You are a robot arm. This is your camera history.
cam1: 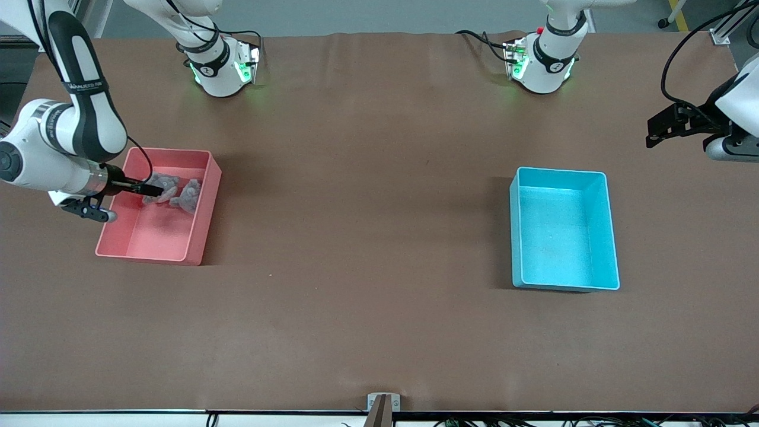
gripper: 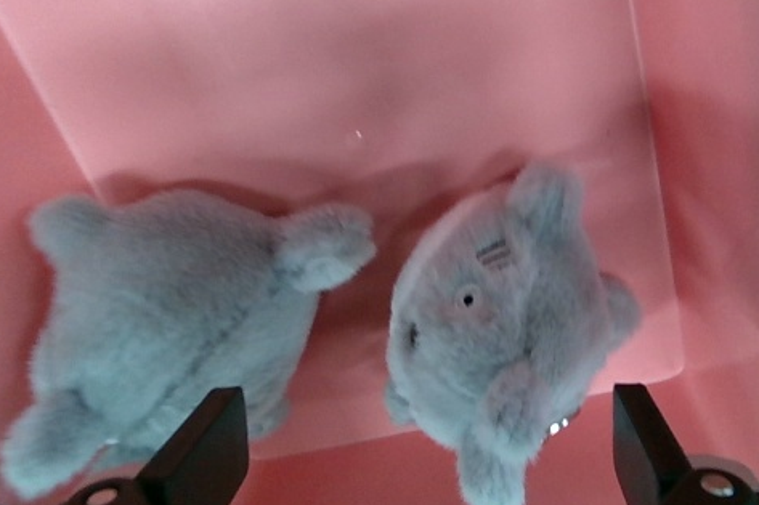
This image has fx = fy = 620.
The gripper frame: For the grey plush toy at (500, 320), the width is 7.4 cm.
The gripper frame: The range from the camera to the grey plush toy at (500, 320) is 18.9 cm.
